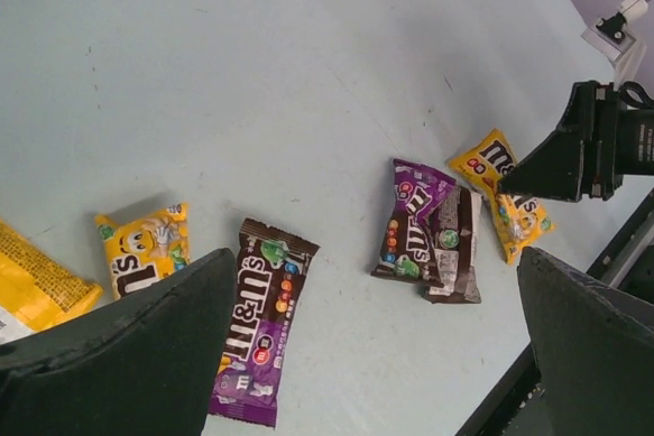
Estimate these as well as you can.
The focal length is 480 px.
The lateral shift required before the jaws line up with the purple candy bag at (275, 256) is 78 millimeters left.
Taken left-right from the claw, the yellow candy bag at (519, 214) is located 141 millimeters right.
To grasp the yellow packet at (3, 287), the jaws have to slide left.
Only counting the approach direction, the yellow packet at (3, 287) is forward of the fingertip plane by 53 millimeters.
